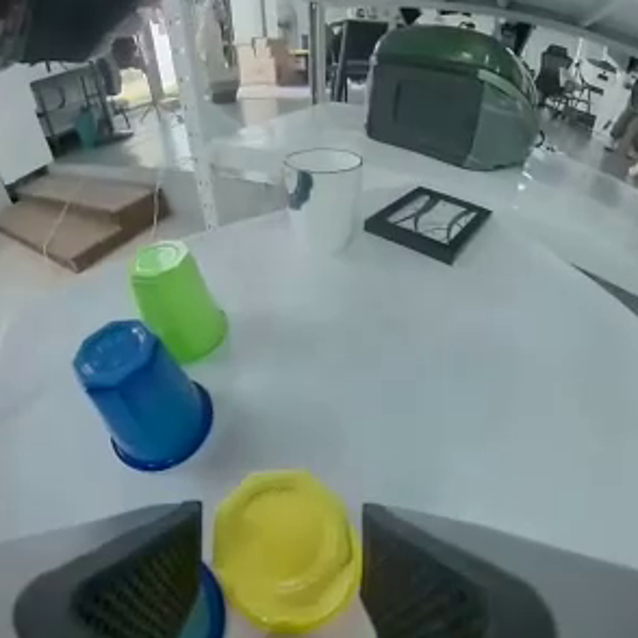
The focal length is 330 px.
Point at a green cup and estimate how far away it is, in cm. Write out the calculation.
Location: (176, 307)
Edge pixels: (146, 246), (203, 356)
Span in the image = sqrt((203 - 146)**2 + (356 - 246)**2) = 124 px
True span ~ 9.3 cm
Distance = focal length * true span / span in the image = 330 * 9.3 / 124 = 24.8 cm
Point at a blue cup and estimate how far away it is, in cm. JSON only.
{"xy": [157, 415], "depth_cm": 17.4}
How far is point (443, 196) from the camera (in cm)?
41.4
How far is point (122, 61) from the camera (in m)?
2.690
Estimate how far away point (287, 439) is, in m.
0.207
